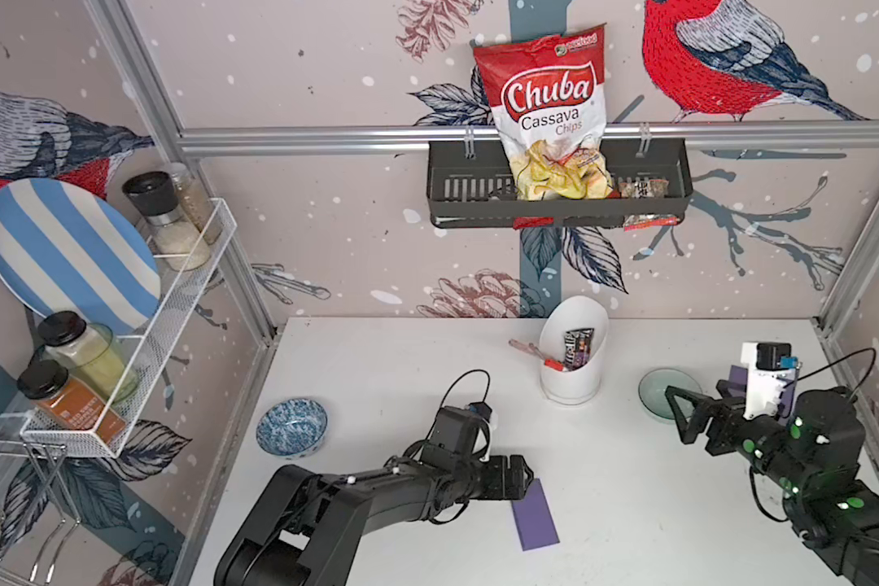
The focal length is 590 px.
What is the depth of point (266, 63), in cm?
89.5
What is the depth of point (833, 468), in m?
0.601
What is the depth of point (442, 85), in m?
0.927
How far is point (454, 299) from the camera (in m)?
1.246
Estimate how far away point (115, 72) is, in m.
0.844
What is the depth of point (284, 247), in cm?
113.0
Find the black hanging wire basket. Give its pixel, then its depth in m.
(470, 182), 0.961 m
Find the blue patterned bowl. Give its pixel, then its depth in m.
(294, 428), 1.066 m
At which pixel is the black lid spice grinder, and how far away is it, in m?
(152, 195), 0.796 m
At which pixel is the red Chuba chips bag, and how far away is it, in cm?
(548, 95), 81.5 cm
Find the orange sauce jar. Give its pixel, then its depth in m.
(73, 404), 0.625 m
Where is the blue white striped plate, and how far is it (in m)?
(88, 261), 0.744 m
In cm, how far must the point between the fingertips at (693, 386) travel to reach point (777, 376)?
13.1
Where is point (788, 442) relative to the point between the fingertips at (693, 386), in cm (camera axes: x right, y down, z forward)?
5.4, 5.7, -15.9
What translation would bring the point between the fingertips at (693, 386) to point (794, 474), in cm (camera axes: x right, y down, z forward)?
6.5, 9.2, -15.2
